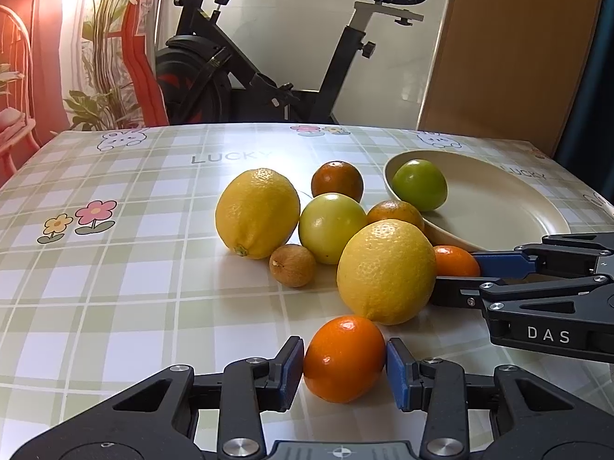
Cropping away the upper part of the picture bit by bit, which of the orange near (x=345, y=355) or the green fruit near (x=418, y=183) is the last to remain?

the orange

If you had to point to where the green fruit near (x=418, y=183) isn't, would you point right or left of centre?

left

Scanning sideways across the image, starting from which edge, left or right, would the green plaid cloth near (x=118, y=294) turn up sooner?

left

